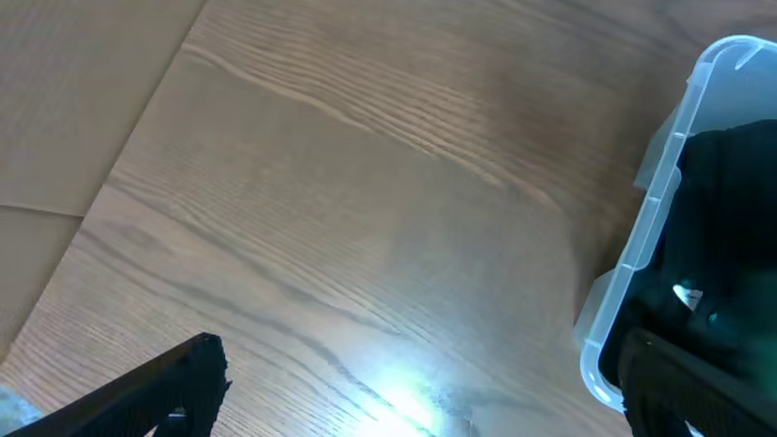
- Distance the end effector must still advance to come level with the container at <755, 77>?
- Around 26.2 centimetres to go.
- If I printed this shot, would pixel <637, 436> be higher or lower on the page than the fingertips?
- Pixel <637, 436> is lower in the shot.
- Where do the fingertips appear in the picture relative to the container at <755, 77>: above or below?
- The fingertips appear below the container at <755, 77> in the picture.
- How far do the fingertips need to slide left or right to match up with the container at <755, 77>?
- Best guess: 26.8 centimetres right.
